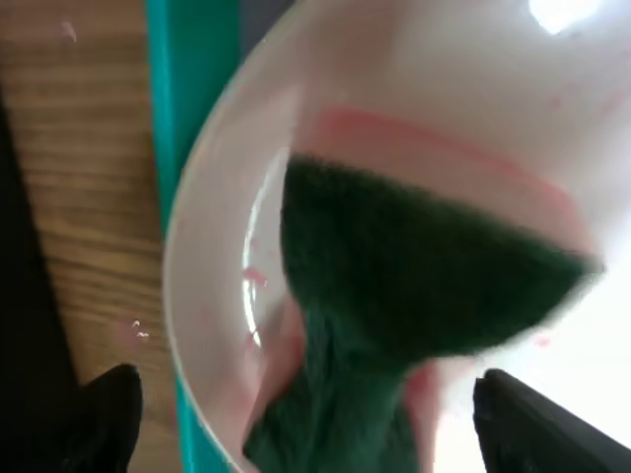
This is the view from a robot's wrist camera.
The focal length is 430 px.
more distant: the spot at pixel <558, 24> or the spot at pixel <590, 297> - The spot at pixel <590, 297>.
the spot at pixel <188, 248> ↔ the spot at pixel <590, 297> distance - 9.8 cm.
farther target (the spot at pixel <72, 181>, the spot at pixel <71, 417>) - The spot at pixel <72, 181>.
